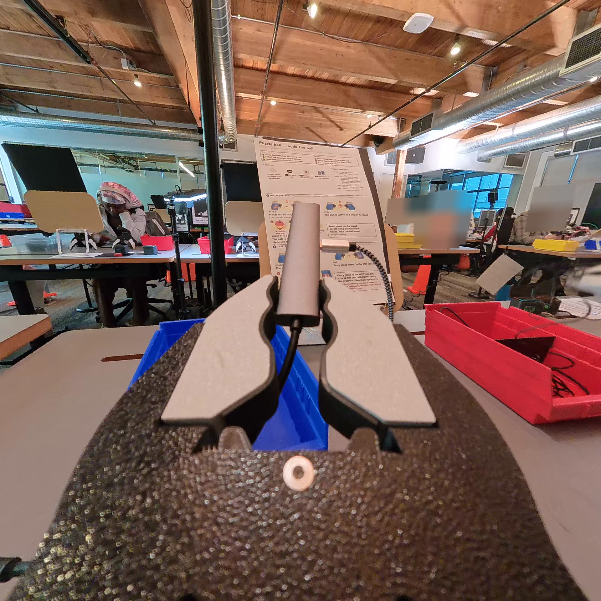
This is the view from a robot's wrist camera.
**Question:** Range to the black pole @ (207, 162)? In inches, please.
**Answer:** Around 31.0 inches.

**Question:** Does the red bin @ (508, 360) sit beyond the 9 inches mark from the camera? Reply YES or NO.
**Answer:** YES.

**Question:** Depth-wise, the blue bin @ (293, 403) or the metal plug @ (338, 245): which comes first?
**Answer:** The metal plug, by the look of it.

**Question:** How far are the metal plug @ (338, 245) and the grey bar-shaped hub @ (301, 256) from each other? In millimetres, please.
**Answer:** That's roughly 35 millimetres.

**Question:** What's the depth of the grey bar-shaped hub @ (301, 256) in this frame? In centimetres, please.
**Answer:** 14.4 centimetres.

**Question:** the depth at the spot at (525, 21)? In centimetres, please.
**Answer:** Estimated at 292.2 centimetres.

